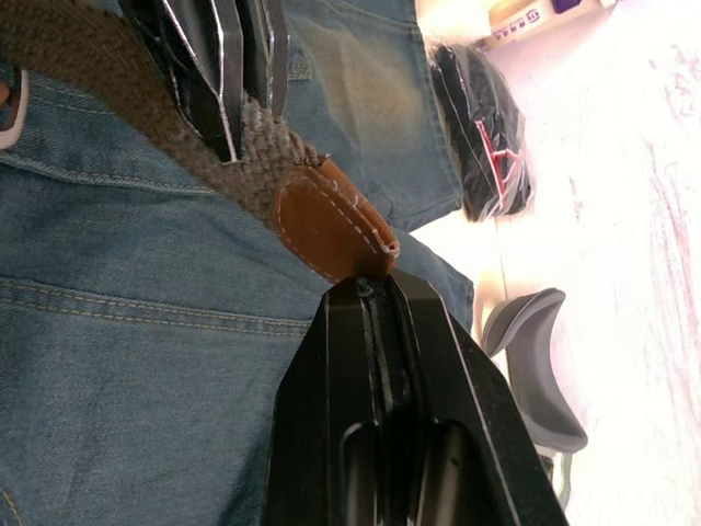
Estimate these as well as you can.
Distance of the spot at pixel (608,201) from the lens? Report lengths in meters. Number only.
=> 0.51
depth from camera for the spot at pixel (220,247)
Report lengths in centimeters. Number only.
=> 24
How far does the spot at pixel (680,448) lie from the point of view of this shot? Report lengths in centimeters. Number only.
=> 46
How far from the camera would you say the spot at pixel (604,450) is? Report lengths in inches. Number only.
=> 20
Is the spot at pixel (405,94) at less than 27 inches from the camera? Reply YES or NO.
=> YES
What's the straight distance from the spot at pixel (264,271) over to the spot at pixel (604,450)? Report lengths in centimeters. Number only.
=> 47
